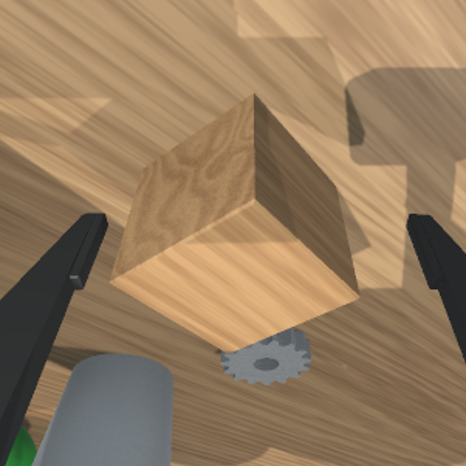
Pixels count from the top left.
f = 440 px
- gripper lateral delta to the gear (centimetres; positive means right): +0.2
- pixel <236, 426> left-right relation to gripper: left
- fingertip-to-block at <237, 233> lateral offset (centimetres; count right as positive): -0.4
